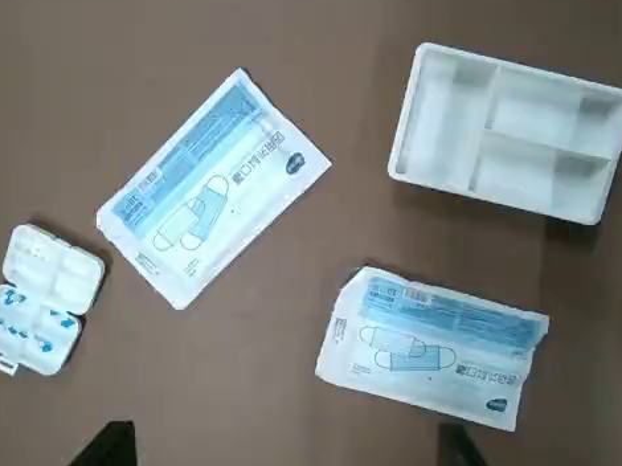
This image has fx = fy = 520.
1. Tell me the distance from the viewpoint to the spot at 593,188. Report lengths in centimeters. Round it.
56 centimeters
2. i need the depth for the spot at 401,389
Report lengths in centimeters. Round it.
59 centimeters
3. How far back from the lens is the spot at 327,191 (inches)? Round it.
23 inches
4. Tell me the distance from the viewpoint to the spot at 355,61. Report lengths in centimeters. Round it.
58 centimeters
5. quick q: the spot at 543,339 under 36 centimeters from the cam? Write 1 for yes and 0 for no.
0
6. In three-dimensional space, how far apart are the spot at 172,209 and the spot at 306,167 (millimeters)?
159 millimeters
